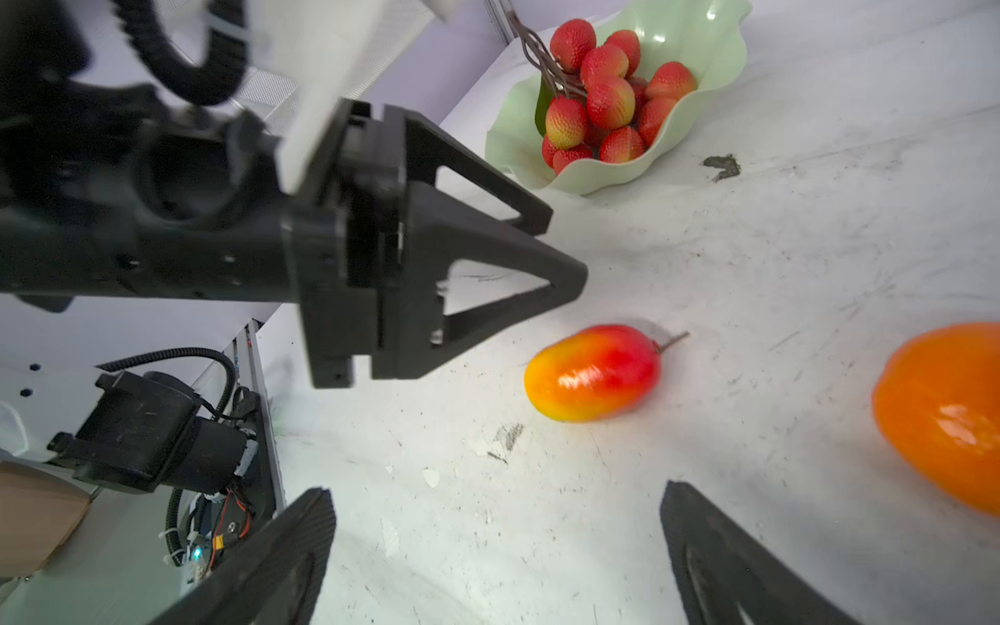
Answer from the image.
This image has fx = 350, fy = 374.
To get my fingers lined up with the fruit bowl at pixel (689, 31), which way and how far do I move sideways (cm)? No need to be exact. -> 18cm right
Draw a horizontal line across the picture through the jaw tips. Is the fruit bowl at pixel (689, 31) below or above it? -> above
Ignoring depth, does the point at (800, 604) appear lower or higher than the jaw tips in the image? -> lower
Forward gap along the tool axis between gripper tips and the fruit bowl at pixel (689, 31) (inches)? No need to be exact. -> 12in
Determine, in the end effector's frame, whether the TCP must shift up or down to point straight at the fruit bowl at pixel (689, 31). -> up
